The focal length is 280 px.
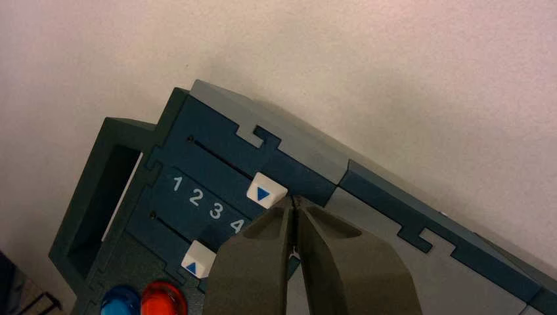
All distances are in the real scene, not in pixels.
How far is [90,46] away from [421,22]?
310 millimetres

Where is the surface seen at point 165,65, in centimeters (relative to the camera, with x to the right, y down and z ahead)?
(-10.5, -8.6, 26.4)

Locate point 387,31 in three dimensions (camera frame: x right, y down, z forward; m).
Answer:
(0.084, -0.095, 0.211)

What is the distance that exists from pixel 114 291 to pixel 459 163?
258 millimetres

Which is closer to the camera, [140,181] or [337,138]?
[140,181]

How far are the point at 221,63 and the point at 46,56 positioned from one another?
21.0cm

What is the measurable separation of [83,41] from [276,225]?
31.0 centimetres

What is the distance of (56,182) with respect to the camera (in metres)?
0.311

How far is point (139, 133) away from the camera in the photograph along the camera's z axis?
6.87 inches

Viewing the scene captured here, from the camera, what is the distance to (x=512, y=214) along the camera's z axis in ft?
0.651

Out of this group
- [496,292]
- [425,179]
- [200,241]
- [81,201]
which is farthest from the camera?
[425,179]

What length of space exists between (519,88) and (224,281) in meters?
0.232

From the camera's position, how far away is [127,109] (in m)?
0.279

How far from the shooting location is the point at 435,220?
13.5 centimetres

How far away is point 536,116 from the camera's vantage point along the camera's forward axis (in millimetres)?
191

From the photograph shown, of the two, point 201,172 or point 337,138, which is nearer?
point 201,172

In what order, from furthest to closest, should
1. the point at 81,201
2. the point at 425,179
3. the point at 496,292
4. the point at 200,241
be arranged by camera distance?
the point at 425,179 > the point at 81,201 > the point at 200,241 > the point at 496,292

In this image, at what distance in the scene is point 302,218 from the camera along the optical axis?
0.112 meters

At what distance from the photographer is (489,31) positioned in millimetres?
194

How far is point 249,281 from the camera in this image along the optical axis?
0.229 feet

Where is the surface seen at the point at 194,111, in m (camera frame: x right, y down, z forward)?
(-0.048, -0.026, 0.162)

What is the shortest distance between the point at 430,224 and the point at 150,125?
0.179m

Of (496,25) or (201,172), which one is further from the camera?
(496,25)
